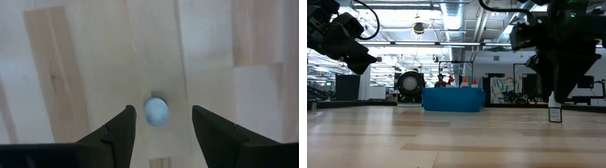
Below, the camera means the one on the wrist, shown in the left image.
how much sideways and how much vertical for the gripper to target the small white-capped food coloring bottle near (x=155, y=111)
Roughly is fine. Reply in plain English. 6 mm left and 0 mm down.
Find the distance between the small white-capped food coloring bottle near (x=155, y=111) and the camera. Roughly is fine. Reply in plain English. I'd estimate 109 mm.
